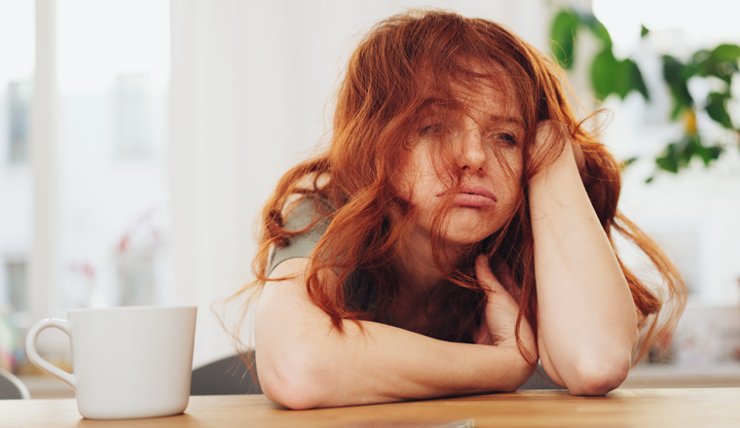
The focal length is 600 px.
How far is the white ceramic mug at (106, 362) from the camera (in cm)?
52.6
